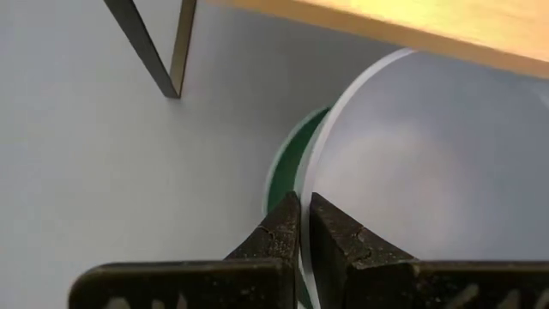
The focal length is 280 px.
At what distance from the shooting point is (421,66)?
0.412 feet

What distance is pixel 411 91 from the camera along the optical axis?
5.17 inches

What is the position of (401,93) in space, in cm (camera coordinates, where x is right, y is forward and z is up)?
(5.9, 13.0, 3.0)

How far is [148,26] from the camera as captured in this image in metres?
0.23

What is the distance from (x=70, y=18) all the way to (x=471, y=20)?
10.57 inches

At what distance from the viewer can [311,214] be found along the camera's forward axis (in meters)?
0.09

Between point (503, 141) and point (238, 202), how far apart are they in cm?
18.0

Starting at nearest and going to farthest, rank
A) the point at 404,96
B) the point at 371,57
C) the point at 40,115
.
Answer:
the point at 404,96 < the point at 40,115 < the point at 371,57

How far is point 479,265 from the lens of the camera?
0.116 feet

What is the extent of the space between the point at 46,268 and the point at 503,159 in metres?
0.30

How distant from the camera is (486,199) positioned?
14.7 cm

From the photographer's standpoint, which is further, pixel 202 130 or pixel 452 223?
pixel 202 130

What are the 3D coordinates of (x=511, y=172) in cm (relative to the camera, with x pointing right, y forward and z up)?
(12.2, 14.3, -0.8)

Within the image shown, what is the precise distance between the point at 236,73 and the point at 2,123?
6.96 inches

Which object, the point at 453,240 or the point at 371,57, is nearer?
the point at 453,240

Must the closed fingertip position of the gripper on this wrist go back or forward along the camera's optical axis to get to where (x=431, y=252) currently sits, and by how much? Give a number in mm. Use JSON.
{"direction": "forward", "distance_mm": 34}

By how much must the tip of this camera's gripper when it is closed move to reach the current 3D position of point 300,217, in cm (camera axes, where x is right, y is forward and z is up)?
(-0.3, -2.3, 0.0)

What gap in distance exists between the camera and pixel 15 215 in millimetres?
198

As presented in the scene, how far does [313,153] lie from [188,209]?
0.16 m

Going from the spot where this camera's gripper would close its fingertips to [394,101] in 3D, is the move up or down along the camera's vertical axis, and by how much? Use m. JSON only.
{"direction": "up", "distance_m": 0.045}

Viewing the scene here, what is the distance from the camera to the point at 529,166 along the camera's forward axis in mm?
140

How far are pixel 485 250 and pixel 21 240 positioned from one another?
0.30 meters

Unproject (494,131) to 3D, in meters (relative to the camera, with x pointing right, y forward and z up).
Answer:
(0.112, 0.142, 0.013)

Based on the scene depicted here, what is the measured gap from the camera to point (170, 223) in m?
0.22

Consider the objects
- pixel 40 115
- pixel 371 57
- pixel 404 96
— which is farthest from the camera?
pixel 371 57

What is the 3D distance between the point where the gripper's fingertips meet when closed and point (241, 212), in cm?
13.1

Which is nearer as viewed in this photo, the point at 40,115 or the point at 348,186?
the point at 348,186
